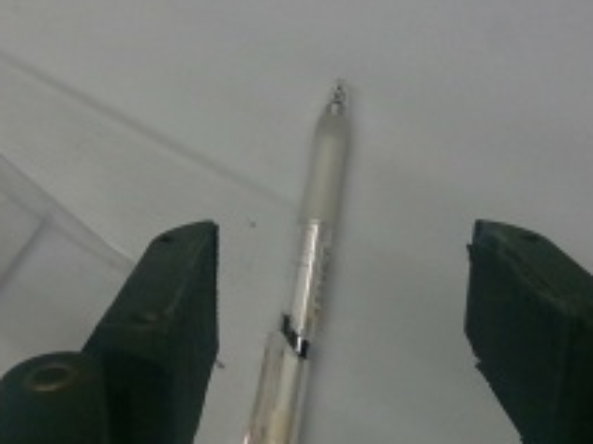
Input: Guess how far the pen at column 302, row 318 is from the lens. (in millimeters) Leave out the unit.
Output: 182
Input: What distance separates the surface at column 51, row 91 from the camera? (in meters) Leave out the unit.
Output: 0.231
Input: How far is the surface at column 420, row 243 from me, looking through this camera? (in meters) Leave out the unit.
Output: 0.194
